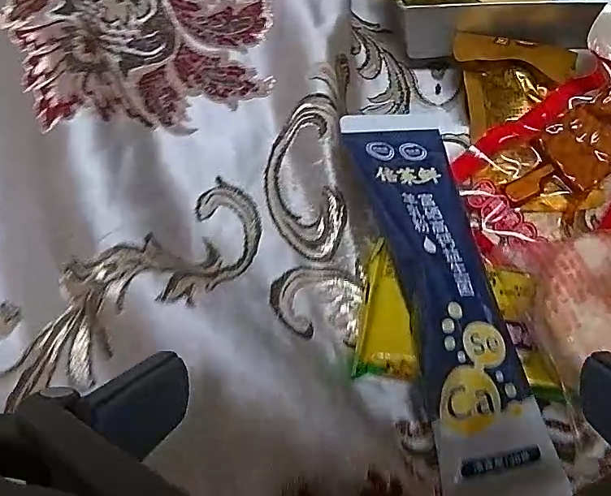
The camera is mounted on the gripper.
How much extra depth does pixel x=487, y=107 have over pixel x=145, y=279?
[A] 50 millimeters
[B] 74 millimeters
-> B
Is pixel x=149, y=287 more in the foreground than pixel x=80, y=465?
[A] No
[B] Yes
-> A
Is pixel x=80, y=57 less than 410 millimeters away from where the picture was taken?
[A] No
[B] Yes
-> B
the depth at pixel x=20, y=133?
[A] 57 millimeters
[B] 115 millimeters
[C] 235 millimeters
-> C
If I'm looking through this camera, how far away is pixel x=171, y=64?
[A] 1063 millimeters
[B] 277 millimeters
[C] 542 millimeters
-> B
